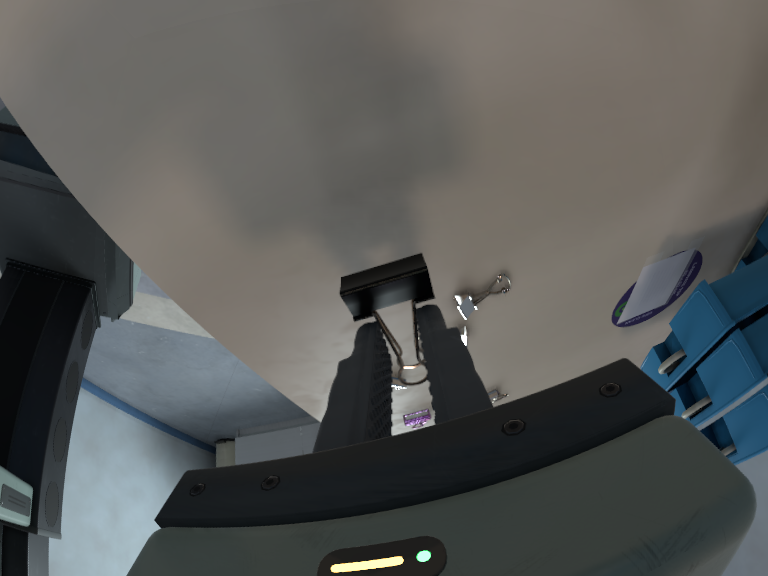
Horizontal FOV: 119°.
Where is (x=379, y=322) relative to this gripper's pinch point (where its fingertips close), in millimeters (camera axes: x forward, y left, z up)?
(-5, 12, 7)

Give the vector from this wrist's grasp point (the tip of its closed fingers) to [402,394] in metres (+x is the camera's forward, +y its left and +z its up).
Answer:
(0.193, -0.010, -0.088)

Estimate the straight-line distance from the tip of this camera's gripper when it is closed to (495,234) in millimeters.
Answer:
87

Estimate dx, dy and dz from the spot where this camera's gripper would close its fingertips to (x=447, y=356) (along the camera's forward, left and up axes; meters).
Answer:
(-0.064, -0.011, 0.001)

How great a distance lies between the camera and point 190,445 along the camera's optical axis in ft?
7.754

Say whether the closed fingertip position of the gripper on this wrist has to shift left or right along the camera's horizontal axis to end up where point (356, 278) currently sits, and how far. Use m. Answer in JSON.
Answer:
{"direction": "left", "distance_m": 0.023}

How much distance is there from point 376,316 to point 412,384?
0.130 ft

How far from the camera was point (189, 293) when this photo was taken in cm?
20.9

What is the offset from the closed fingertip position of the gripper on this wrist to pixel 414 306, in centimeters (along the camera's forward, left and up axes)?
(-0.7, -0.5, 1.5)

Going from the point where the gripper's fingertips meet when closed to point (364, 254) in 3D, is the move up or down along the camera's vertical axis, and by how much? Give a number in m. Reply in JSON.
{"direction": "up", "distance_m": 0.043}

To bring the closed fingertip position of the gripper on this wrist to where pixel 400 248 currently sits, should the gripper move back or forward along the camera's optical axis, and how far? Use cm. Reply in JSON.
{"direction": "forward", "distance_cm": 2.8}

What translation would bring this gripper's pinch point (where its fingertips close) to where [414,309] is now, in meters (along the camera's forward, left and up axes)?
(-0.007, -0.005, 0.013)

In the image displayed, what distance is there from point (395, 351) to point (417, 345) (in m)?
0.011

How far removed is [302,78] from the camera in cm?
12.8

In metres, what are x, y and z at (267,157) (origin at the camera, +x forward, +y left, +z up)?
(0.153, 0.052, 0.058)

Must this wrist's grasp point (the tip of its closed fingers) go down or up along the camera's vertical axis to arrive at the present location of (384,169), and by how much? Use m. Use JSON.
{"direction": "up", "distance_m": 0.080}

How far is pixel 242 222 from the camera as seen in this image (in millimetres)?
178

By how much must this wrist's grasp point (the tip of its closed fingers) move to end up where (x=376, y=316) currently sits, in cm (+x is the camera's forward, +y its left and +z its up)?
(-0.5, 1.3, 1.0)

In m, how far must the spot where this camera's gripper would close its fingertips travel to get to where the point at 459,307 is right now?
0.080

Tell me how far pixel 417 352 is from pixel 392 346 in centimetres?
1.3
